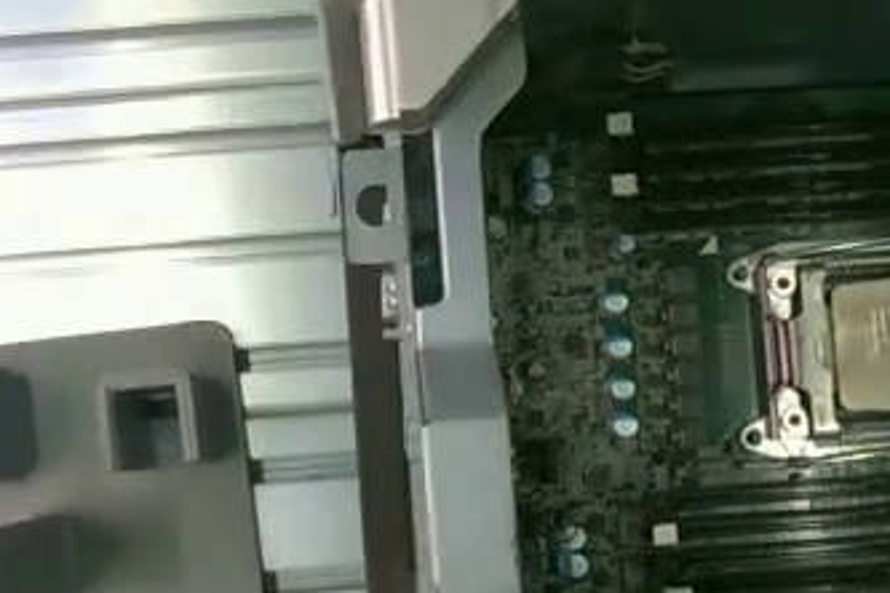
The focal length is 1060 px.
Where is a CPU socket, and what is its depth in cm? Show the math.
Location: (880, 329)
Edges: (872, 242), (889, 453)
Apparent size = √((889 − 872)² + (453 − 242)²) = 212 px
Physical size ≈ 7.2 cm
Distance from the camera = focal length × physical size ÷ apparent size = 1060 × 7.2 ÷ 212 = 36.0 cm
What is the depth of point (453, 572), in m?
0.205
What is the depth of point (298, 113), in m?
0.378
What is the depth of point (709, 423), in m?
0.358
